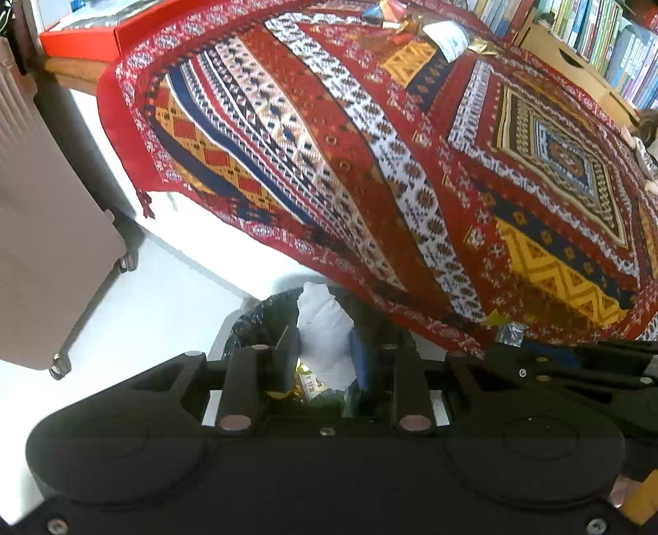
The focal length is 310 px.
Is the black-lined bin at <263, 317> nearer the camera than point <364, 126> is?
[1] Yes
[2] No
[2]
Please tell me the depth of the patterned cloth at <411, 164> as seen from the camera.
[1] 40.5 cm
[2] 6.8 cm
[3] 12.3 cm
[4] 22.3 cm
[4]
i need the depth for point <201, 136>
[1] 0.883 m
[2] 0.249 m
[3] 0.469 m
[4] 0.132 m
[2]
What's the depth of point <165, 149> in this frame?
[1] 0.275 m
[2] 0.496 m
[1]
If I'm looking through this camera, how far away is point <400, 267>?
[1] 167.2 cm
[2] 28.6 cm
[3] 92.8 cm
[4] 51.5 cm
[2]
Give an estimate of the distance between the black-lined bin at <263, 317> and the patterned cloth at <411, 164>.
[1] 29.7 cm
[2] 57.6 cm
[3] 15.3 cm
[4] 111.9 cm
[1]
